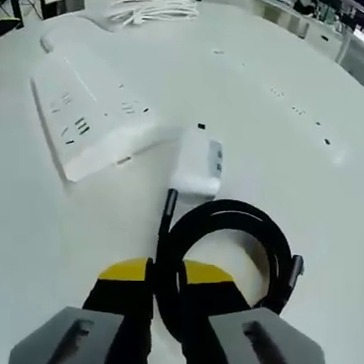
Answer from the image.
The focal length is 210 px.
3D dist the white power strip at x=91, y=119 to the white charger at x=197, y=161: 0.09 m.
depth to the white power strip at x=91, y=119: 0.15 m.
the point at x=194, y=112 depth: 0.21 m.
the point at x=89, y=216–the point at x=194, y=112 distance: 0.14 m.
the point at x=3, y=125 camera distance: 0.17 m.
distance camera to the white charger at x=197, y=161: 0.13 m.
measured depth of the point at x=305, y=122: 0.24 m.
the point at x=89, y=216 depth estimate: 0.14 m.
